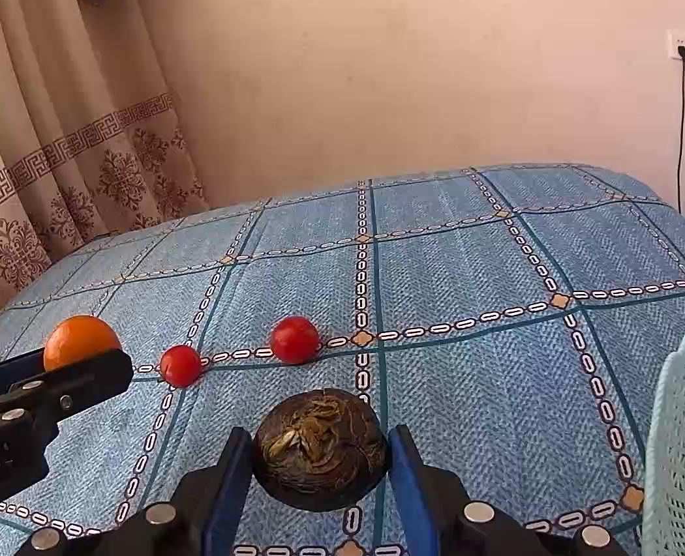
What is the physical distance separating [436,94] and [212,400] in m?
0.989

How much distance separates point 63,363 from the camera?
0.133 meters

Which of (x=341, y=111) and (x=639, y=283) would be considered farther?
(x=341, y=111)

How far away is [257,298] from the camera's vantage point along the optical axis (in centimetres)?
29.7

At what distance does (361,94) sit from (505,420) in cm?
98.8

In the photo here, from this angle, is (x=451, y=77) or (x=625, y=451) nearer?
(x=625, y=451)

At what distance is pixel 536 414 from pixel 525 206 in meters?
0.222

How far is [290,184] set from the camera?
3.753ft

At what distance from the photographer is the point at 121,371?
13.7 centimetres

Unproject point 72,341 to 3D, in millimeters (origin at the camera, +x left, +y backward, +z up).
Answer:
(110, -136, -23)

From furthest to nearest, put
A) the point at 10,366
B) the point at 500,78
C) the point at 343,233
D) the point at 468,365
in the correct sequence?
the point at 500,78 > the point at 343,233 > the point at 468,365 > the point at 10,366

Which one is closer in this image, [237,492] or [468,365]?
[237,492]

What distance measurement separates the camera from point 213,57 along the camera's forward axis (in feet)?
3.081

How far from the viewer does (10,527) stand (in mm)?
148

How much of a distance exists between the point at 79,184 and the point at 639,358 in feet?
2.720

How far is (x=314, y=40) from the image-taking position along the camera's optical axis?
2.999ft

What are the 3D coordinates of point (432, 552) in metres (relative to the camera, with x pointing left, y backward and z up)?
(-0.018, -0.061, -0.050)

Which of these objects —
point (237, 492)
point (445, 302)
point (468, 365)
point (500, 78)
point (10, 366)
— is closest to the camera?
point (237, 492)

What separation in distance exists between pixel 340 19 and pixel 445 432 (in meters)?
1.022

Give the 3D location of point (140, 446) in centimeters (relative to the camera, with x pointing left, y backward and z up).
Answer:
(12.1, -20.2, -9.8)

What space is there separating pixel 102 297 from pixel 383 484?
333mm

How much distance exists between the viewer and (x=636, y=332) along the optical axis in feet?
0.626

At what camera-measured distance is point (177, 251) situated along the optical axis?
1.341 ft
